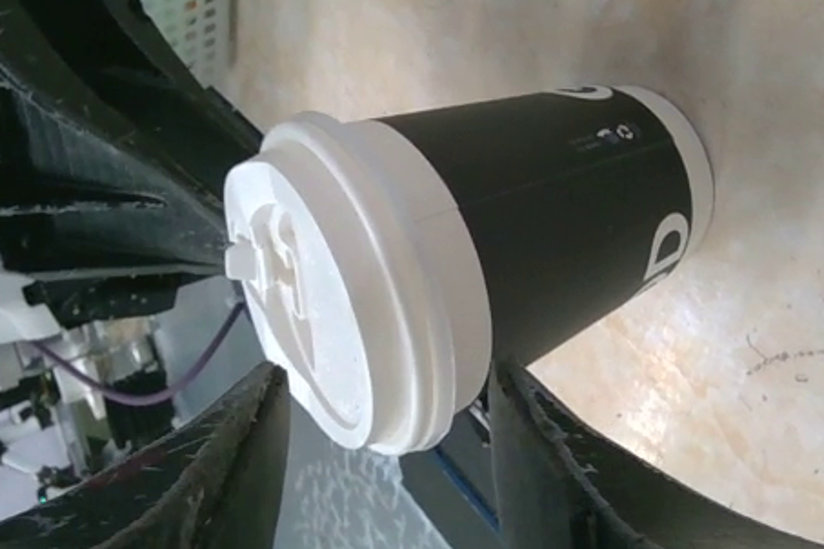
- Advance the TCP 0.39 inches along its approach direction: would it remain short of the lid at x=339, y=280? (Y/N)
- Y.
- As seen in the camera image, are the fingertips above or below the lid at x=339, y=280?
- Below.
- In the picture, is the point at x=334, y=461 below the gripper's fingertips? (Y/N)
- Y.
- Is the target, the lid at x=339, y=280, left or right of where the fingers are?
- Left.
